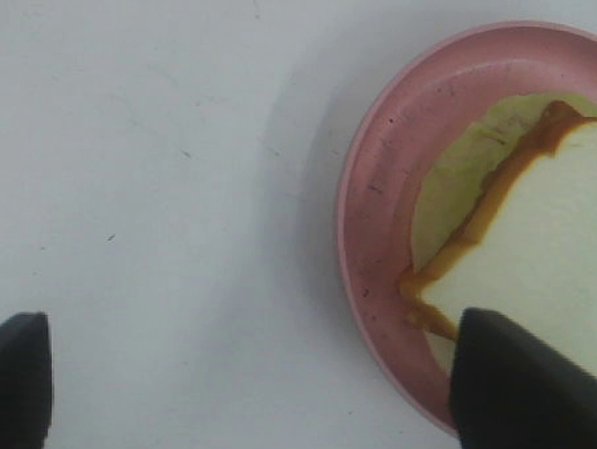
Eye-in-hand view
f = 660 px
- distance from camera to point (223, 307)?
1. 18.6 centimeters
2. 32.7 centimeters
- 2
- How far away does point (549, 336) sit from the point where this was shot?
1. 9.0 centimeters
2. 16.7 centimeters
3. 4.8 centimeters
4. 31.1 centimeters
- 4
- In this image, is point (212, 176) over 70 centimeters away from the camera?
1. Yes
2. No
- 2
